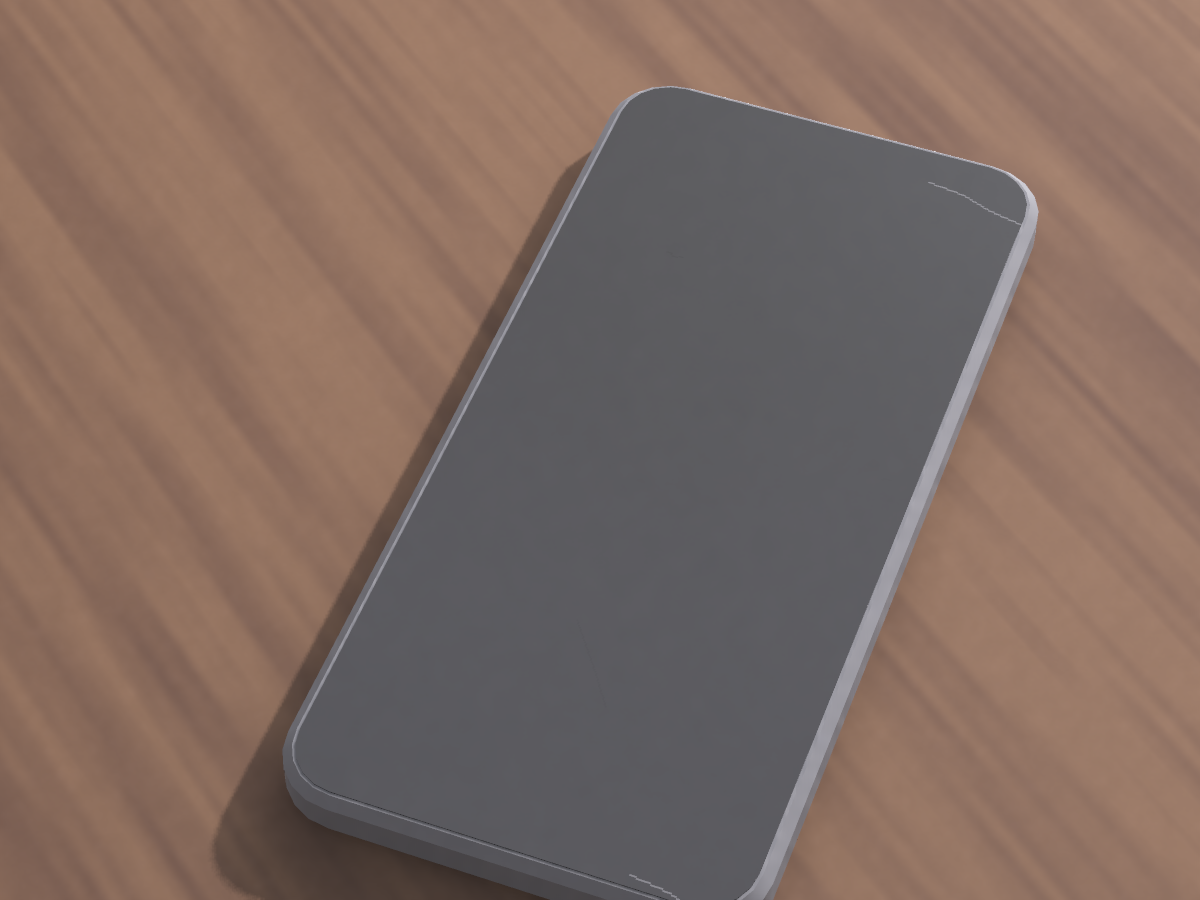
<question>Which one is deeper in the image, the spot at (90,888) or the spot at (742,202)?</question>
<answer>The spot at (742,202).</answer>
<question>Can you tell if the phone @ (668,510) is more than 650 millimetres away from the camera? Reply YES or NO.</question>
<answer>NO.</answer>
<question>Estimate how far from the lens the spot at (1165,790) is.</question>
<answer>472 millimetres.</answer>
